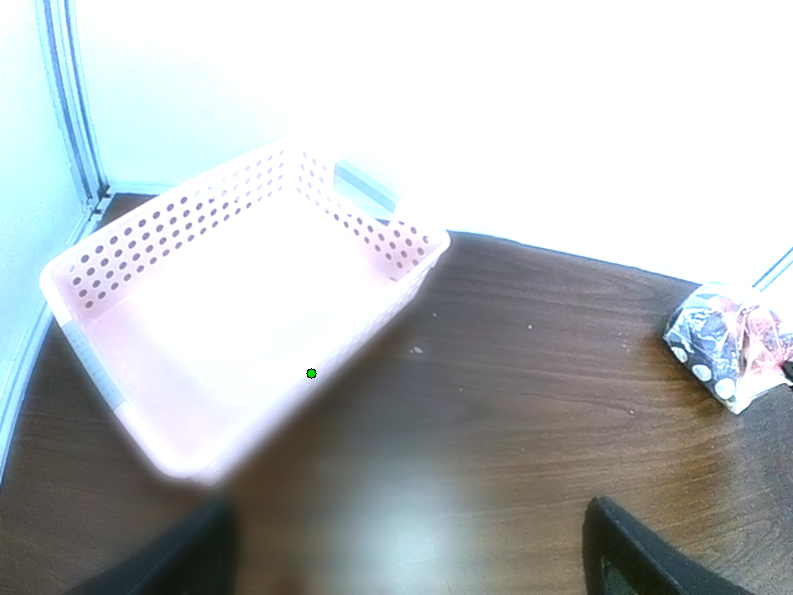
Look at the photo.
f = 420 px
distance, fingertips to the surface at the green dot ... 20 centimetres
